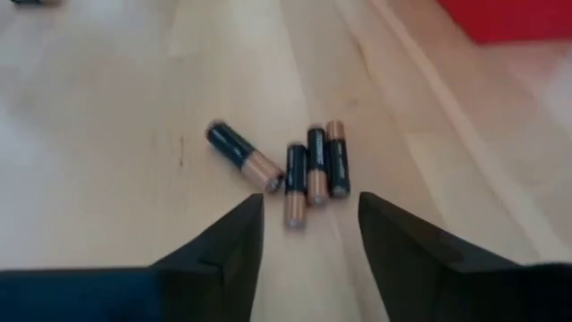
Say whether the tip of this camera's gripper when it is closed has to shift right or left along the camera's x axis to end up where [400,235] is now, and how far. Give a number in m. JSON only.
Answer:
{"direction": "right", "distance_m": 0.019}

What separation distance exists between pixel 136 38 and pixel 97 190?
5.67 inches

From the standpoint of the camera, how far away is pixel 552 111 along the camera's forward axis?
177 millimetres

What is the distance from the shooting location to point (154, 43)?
0.227 meters

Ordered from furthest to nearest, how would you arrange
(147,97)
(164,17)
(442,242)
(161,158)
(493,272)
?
(164,17), (147,97), (161,158), (442,242), (493,272)

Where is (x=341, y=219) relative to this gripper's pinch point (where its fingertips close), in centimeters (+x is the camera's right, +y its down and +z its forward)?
(1.6, 0.9, 2.8)

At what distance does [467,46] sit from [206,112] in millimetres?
201

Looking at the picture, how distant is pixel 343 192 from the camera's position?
0.134 m

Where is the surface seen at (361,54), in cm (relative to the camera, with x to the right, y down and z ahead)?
(5.7, -8.0, 21.4)

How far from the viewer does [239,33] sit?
0.233 metres

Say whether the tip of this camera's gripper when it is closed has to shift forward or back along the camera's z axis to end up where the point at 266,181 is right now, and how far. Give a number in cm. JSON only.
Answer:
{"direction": "forward", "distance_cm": 2.7}

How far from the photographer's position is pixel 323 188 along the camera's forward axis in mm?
135

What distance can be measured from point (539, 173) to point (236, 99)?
0.175 meters

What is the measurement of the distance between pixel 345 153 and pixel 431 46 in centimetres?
13.7

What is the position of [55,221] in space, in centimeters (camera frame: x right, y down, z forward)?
(-11.0, 2.9, 13.7)

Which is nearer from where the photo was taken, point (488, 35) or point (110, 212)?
point (110, 212)

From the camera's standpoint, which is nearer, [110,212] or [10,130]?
[110,212]

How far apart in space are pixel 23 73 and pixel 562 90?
371 millimetres

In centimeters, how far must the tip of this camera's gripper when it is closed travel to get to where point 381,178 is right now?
5.8

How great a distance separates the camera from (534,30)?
0.665ft

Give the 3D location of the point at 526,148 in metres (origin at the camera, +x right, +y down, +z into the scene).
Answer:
(0.136, -0.007, 0.161)

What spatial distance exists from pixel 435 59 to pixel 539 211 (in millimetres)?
122

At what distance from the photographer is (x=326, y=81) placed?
0.643 feet

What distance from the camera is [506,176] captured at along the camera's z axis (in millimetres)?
149

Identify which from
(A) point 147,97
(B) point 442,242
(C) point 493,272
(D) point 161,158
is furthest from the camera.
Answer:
(A) point 147,97

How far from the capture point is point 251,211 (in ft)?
0.283
